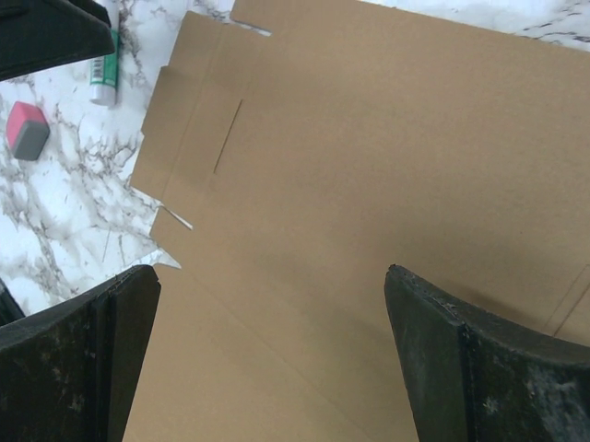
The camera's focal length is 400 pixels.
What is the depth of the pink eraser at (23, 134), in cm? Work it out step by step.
Physical size ≈ 5.6 cm
Edge pixels: (15, 157), (35, 107)
Size in the image = sqrt((35 - 15)^2 + (157 - 107)^2) = 54 px
Depth = focal length * physical size / size in the image = 400 * 5.6 / 54 = 41.5 cm
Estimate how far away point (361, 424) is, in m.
0.197
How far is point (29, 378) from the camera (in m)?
0.076
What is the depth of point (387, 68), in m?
0.195
